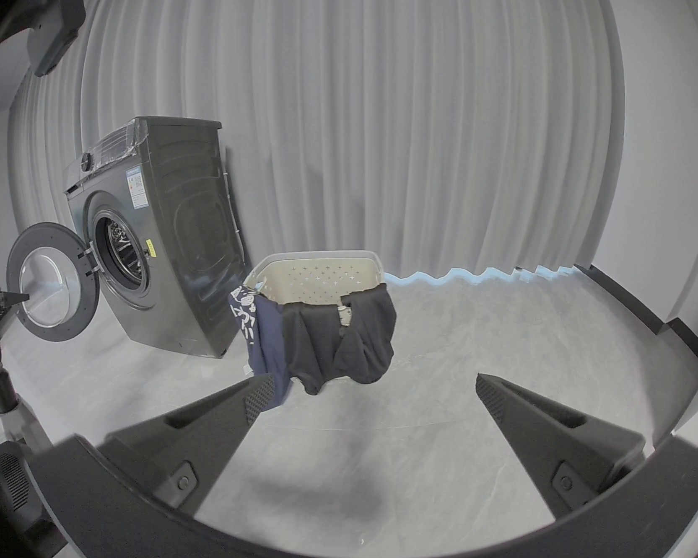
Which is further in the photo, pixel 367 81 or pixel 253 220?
pixel 253 220

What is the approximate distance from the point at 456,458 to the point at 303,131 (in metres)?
1.312

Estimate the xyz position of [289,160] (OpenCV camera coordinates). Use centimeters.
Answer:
(-27.9, -53.8, 90.7)

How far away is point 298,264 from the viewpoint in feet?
2.443

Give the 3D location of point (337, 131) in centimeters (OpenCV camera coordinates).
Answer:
(-6.0, -63.6, 82.7)

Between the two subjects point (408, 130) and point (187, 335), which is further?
point (408, 130)

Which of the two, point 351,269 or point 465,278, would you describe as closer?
point 351,269

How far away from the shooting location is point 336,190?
953mm

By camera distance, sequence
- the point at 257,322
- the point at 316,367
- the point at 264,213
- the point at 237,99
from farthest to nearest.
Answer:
the point at 264,213 → the point at 237,99 → the point at 316,367 → the point at 257,322

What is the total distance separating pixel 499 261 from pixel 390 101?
1.047 metres

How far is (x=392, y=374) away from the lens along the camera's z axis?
0.700 metres

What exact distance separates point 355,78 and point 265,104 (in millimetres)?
413

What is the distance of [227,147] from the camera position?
821mm

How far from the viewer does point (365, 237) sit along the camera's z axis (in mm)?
1025

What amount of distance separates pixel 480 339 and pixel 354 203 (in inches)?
32.12

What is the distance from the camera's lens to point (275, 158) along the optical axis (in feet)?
2.817

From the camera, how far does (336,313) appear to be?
0.524 m

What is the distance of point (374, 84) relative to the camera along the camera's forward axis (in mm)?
680

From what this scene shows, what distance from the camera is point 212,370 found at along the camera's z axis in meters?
0.738

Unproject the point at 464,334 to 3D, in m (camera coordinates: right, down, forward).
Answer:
(0.473, 0.234, 0.817)

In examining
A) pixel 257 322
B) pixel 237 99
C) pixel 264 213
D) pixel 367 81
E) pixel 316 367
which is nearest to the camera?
pixel 257 322

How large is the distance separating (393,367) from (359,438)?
272mm

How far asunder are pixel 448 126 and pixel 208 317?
1.228 m
